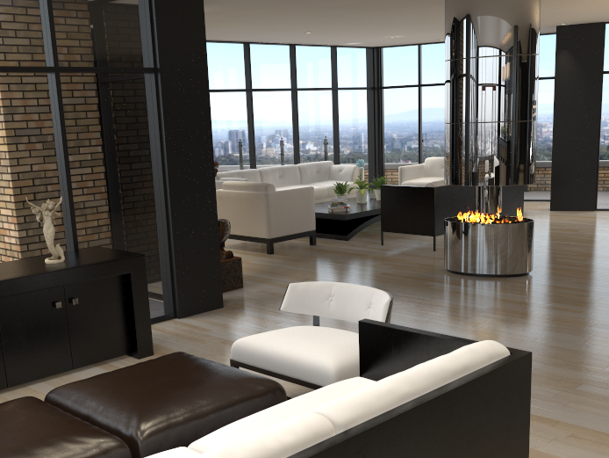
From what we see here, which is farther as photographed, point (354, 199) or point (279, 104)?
point (279, 104)

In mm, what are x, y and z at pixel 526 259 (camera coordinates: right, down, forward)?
(2167, 304, 7605)

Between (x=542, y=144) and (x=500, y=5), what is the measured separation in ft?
21.6

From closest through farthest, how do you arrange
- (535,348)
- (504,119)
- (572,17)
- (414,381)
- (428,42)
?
(414,381) < (535,348) < (504,119) < (572,17) < (428,42)

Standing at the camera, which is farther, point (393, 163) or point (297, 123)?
point (393, 163)

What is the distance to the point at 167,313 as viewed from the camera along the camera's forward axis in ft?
21.4

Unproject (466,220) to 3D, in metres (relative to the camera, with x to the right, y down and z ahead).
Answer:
(1.62, -0.08, 7.83)

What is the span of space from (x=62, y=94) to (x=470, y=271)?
13.7ft

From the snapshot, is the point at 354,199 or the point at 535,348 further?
the point at 354,199

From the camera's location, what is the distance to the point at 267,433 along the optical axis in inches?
82.0

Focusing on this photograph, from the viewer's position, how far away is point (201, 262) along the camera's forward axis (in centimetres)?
663

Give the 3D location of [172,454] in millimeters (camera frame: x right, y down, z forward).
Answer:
(-461, 783, 2639)

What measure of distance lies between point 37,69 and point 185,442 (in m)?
3.41

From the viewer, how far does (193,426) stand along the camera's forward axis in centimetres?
317

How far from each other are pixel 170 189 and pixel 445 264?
122 inches

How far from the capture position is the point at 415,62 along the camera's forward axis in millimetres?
14047

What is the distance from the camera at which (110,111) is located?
6.03 m

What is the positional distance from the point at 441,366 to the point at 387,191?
704 cm

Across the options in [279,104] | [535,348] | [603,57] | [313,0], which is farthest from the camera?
[279,104]

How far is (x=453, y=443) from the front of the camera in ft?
8.32

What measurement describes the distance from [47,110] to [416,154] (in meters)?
9.45

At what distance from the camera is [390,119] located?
14.4 m

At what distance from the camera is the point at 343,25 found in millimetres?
10487
